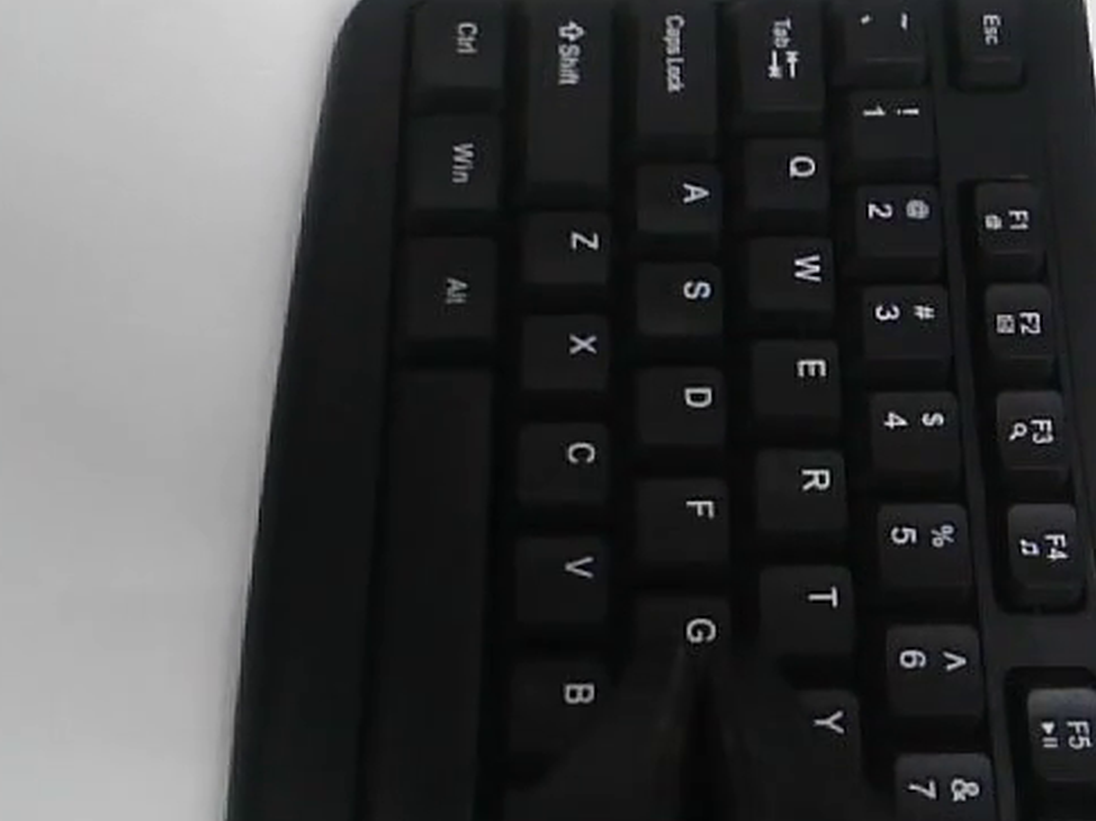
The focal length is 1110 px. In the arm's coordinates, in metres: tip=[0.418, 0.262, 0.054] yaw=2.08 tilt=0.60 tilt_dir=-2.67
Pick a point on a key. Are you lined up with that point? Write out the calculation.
Key: pixel (568, 34)
Spot straight below the gripper: (675, 764)
Offset right in the picture ~ -0.021 m
Offset up in the picture ~ 0.126 m
Picture right, in the arm's axes = (cos(yaw), sin(yaw)) = (cos(2.08), sin(2.08)) = (-0.487, 0.873)
Picture up, in the arm's axes = (-sin(yaw), cos(yaw)) = (-0.873, -0.487)
Move = offset right * picture right + offset up * picture up = -0.021 * (-0.487, 0.873) + 0.126 * (-0.873, -0.487) = (-0.100, -0.080) m
Target = tip + move = (0.418, 0.262) + (-0.100, -0.080) = (0.318, 0.182) m
Length of the move = sqrt((-0.100)**2 + (-0.080)**2) = 0.128 m
Lined up (within 0.02 m)? 0.128 >= 0.02, so no
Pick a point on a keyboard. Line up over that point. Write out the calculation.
Keyboard: pixel (710, 327)
Spot straight below the gripper: (675, 764)
Offset right in the picture ~ 0.005 m
Offset up in the picture ~ 0.071 m
Picture right, in the arm's axes = (cos(yaw), sin(yaw)) = (cos(2.08), sin(2.08)) = (-0.487, 0.873)
Picture up, in the arm's axes = (-sin(yaw), cos(yaw)) = (-0.873, -0.487)
Move = offset right * picture right + offset up * picture up = 0.005 * (-0.487, 0.873) + 0.071 * (-0.873, -0.487) = (-0.064, -0.030) m
Target = tip + move = (0.418, 0.262) + (-0.064, -0.030) = (0.354, 0.232) m
Length of the move = sqrt((-0.064)**2 + (-0.030)**2) = 0.071 m
Lined up to begin with (within 0.02 m)? 0.071 >= 0.02, so no
